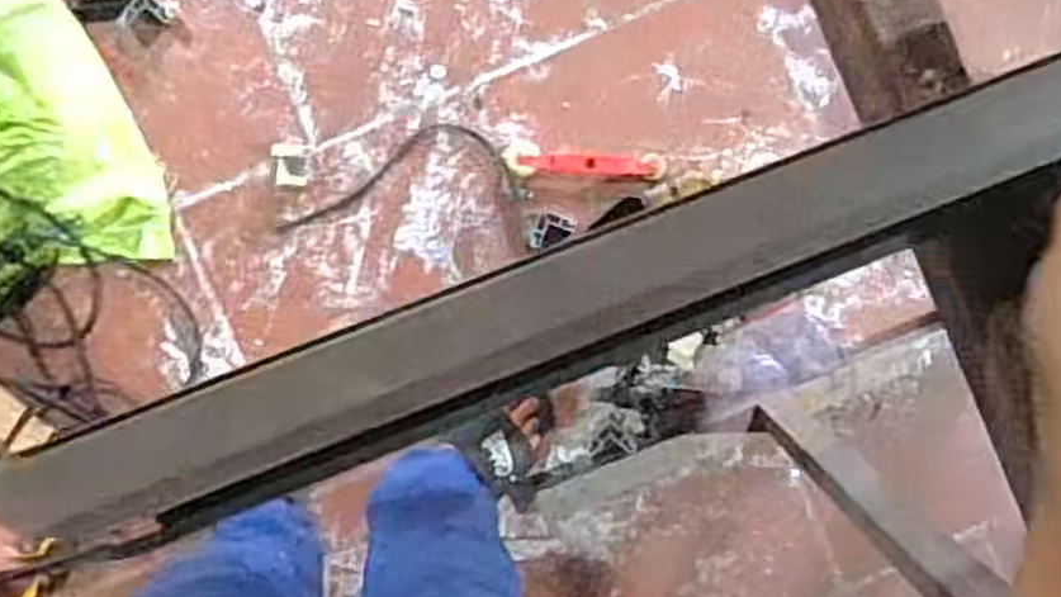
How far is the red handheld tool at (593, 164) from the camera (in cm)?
126.5
